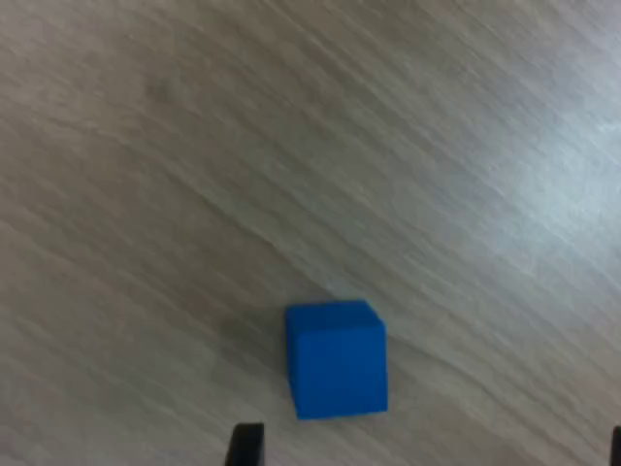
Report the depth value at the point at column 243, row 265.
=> about 18.0 centimeters
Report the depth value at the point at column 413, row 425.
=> about 19.6 centimeters
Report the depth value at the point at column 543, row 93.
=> about 18.4 centimeters
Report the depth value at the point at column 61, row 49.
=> about 16.3 centimeters
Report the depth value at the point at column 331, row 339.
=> about 16.0 centimeters
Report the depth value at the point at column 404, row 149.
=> about 18.1 centimeters
